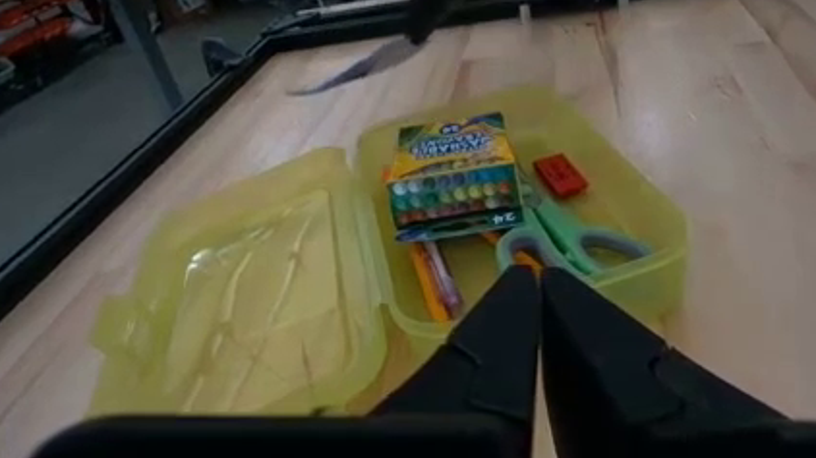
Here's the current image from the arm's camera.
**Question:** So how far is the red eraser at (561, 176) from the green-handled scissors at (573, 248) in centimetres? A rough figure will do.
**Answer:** 8 cm or so.

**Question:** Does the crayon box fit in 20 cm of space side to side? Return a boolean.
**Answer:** True

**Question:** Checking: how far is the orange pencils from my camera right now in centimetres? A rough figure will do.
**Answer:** That's 32 cm.

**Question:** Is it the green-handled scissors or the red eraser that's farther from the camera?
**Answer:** It would be the red eraser.

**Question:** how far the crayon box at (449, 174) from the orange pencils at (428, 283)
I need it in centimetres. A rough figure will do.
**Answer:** It comes to 7 cm.

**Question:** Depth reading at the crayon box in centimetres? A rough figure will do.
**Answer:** Depth: 35 cm.

